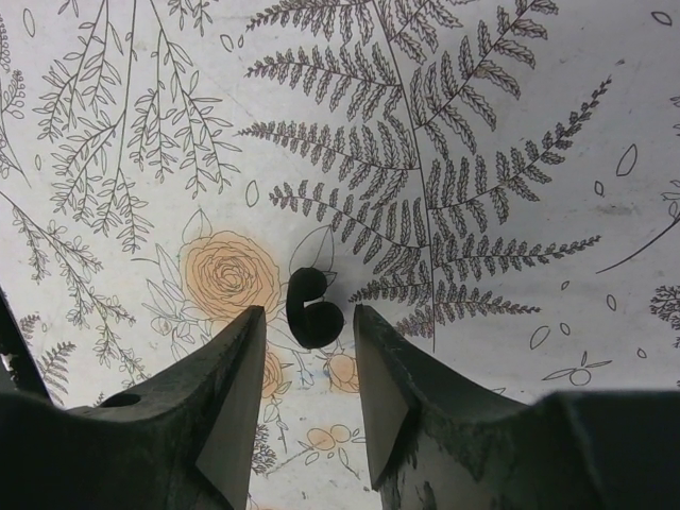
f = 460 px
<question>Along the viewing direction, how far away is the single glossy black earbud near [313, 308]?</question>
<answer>That's 6.1 in.</answer>
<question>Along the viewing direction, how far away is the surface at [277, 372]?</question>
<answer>That's 7.2 in.</answer>
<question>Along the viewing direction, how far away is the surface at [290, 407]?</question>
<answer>That's 7.5 in.</answer>
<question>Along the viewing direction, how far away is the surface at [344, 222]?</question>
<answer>That's 5.9 in.</answer>
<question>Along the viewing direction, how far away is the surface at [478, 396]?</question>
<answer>That's 3.0 in.</answer>
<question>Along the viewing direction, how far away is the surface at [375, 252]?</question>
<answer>That's 6.0 in.</answer>
